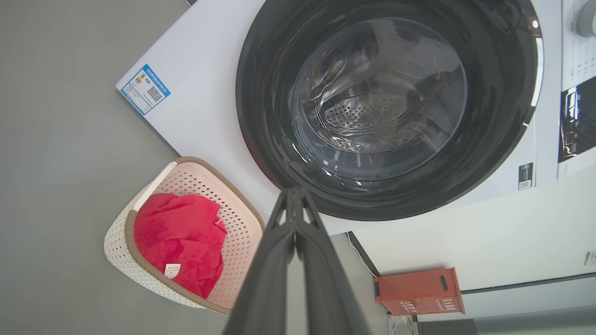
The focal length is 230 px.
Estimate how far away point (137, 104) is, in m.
0.520
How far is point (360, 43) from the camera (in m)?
0.378
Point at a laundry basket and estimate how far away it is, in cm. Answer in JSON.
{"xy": [189, 177], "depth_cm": 49.3}
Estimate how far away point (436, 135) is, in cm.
43.0
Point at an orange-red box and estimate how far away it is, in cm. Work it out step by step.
Location: (416, 293)
Endpoints: (375, 300), (460, 290)
Span in pixels = √((460 - 375)² + (300 - 290)²) = 86 px
Actual span ≈ 47.0 cm
Depth = focal length · actual span / span in pixels = 230 · 47.0 / 86 = 125.7 cm
